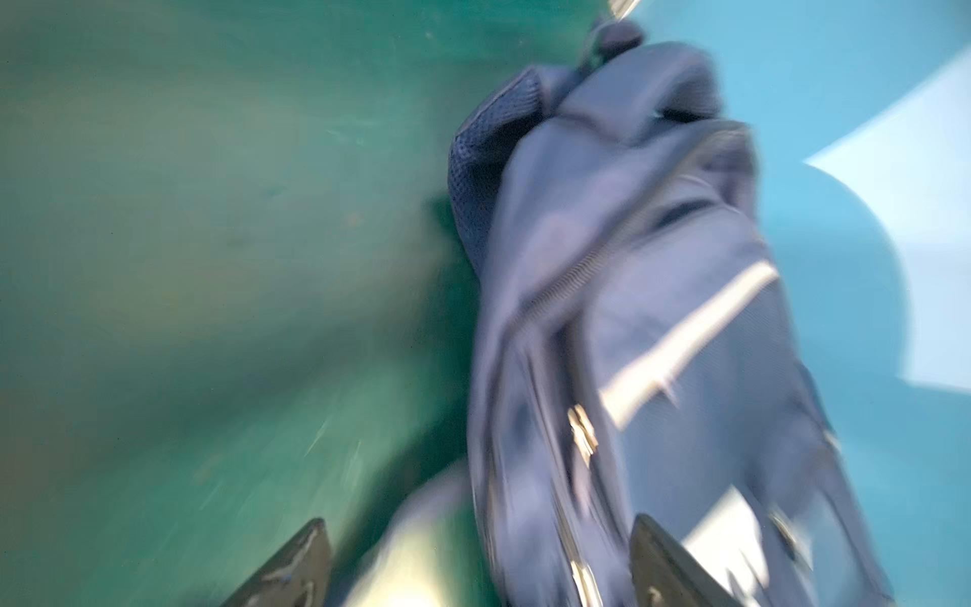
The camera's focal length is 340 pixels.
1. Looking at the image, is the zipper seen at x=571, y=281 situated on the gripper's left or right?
right
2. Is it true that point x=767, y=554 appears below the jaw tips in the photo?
yes
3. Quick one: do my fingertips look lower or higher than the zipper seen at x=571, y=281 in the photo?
lower
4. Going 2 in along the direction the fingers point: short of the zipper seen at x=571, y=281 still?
yes
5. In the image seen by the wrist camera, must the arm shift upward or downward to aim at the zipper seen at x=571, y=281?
up
